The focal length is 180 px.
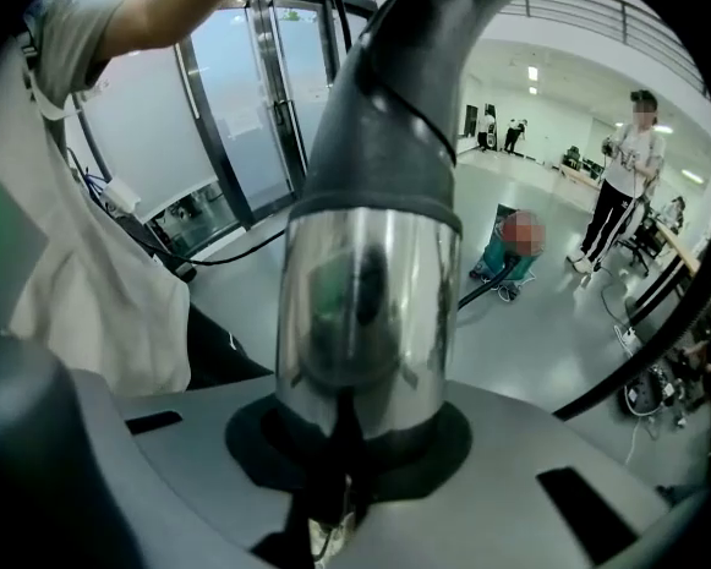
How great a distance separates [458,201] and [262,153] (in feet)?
7.697

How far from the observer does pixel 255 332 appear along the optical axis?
1.081 meters

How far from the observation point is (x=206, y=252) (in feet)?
5.513

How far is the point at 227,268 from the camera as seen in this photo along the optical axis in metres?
1.538

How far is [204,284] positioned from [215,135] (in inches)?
56.54

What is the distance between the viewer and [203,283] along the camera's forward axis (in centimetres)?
144.0

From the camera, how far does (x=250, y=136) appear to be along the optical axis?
4.770ft

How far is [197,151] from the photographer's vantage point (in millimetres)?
1179

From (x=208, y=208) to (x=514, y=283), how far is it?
2711 millimetres

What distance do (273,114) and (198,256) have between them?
1733 mm

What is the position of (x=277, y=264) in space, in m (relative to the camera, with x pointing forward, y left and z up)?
(1.493, 0.655, 0.161)

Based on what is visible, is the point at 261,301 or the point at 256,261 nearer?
the point at 261,301

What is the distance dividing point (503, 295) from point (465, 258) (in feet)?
1.338

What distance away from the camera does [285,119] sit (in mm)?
1558

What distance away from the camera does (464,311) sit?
3.407 feet

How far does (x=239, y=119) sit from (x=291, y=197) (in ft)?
3.604

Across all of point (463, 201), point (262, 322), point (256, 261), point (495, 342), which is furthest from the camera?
point (463, 201)

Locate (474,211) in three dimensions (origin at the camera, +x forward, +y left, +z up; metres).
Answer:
(1.846, -1.359, 0.825)

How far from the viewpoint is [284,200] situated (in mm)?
2123

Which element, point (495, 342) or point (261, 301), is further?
point (261, 301)

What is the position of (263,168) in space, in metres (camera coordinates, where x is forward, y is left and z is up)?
(1.755, 1.027, 1.298)

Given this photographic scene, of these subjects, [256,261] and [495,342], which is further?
[256,261]

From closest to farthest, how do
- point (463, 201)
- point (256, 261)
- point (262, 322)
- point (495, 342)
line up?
point (495, 342) → point (262, 322) → point (256, 261) → point (463, 201)
